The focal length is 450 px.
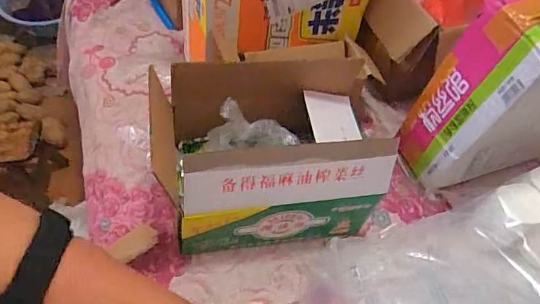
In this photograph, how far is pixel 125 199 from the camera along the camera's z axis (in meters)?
0.83

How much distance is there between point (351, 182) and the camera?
27.78 inches

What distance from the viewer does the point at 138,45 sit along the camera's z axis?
1058 millimetres

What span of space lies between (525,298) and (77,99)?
96.8 centimetres

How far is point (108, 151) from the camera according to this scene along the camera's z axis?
0.90m

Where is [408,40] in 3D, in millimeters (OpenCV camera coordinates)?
(286, -230, 927)

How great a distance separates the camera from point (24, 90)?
59.86 inches

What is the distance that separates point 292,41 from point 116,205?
0.48 meters

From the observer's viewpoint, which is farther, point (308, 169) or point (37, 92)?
point (37, 92)

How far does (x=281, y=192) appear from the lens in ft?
2.22

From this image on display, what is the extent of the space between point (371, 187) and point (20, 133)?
3.196ft

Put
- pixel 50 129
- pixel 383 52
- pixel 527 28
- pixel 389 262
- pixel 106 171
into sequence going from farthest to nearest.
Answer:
pixel 50 129
pixel 383 52
pixel 106 171
pixel 389 262
pixel 527 28

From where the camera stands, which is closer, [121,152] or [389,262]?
[389,262]

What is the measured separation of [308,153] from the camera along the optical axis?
651 mm

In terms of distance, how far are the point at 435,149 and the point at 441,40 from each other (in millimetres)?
221

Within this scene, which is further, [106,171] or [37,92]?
[37,92]

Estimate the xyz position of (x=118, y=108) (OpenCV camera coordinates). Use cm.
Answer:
(-31.0, -9.0, 91.2)

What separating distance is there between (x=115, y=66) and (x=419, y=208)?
719 mm

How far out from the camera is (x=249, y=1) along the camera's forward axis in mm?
813

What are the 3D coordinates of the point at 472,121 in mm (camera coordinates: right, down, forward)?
(340, -51, 756)

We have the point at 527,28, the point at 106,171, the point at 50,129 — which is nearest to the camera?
the point at 527,28

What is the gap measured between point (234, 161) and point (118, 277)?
1.053ft

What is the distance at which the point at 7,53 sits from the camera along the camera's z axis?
63.08 inches
